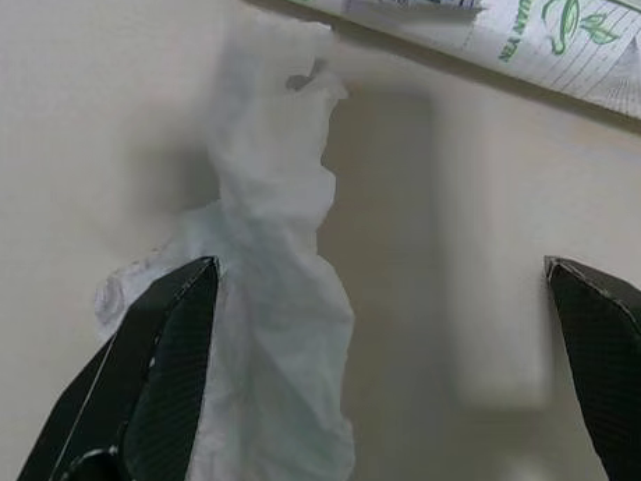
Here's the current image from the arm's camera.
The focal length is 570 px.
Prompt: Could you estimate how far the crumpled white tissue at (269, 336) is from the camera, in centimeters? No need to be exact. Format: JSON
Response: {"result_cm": 9}

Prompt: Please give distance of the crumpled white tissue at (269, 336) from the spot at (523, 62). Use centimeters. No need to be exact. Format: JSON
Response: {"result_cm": 7}

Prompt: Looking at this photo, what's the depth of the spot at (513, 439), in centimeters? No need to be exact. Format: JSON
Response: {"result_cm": 11}

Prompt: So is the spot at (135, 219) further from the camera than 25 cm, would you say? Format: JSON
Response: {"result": false}

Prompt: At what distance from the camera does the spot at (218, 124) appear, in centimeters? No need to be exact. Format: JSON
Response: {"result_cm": 9}

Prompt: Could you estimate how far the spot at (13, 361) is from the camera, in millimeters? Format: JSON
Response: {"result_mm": 102}

